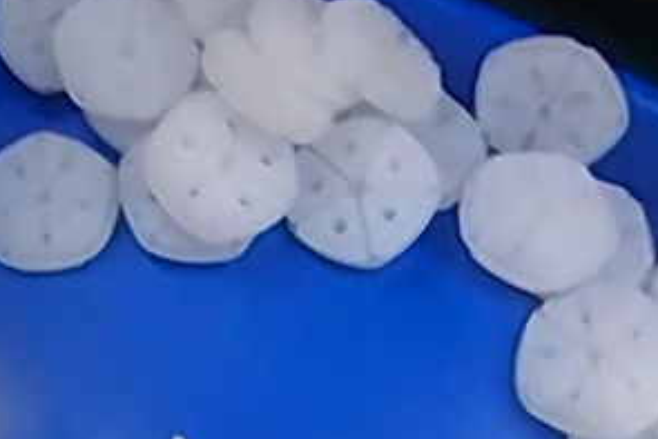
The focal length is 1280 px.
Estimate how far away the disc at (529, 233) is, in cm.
32.5
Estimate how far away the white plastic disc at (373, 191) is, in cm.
32.6
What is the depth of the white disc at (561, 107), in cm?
33.2
